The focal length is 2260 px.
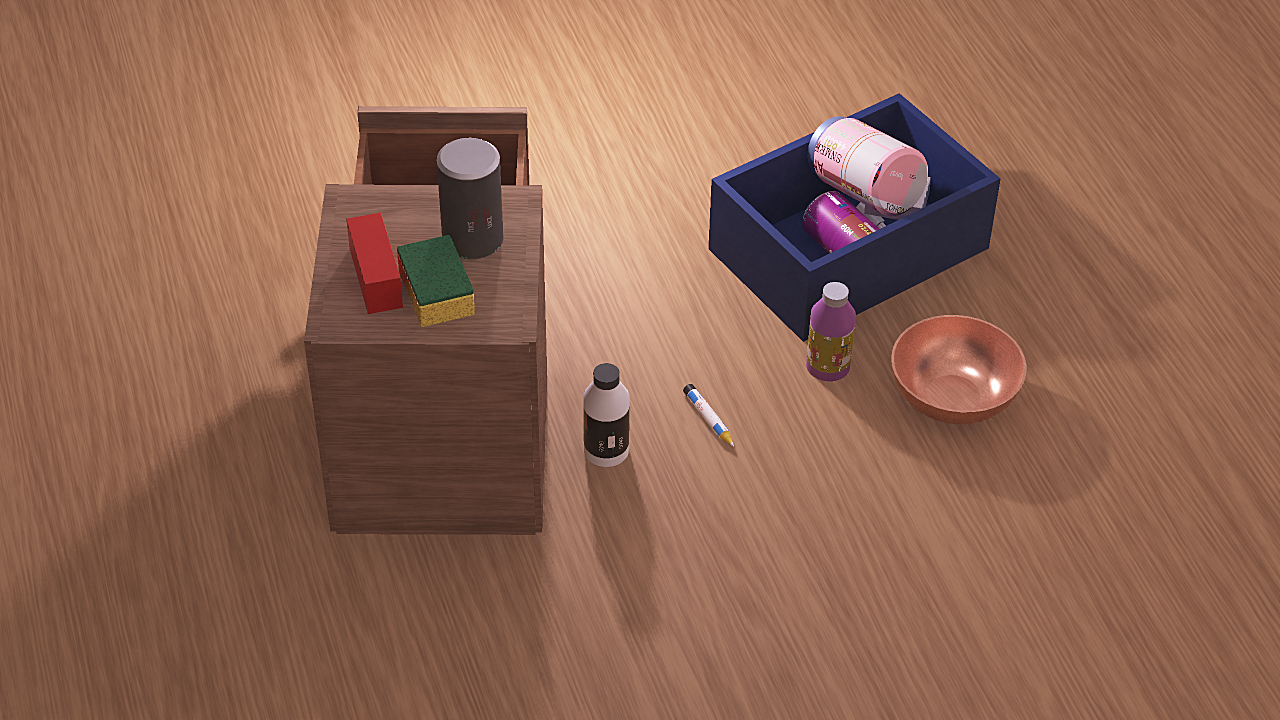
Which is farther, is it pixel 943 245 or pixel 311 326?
pixel 943 245

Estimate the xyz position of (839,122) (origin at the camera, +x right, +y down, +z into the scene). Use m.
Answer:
(0.251, -0.299, 2.837)

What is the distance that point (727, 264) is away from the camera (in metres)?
2.865

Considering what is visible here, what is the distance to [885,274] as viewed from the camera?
109.99 inches

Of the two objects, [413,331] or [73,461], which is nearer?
[413,331]

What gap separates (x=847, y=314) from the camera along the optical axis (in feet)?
8.760

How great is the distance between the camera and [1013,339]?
8.868 ft

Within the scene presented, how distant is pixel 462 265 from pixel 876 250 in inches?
24.03

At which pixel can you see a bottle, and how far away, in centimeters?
(606, 417), 257.3 centimeters

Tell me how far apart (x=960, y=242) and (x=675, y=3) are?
0.645m

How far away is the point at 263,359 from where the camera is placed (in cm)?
274.8

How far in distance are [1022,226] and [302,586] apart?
105.7cm

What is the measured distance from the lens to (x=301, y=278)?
112.07 inches

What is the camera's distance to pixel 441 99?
3.092 meters

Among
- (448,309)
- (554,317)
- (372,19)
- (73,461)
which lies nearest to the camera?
(448,309)

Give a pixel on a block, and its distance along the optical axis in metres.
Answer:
(374, 263), 2.356 metres

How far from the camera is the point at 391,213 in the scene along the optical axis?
2475mm

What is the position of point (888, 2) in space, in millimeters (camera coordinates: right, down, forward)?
(358, -515, 3254)

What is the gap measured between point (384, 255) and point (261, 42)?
0.916 meters
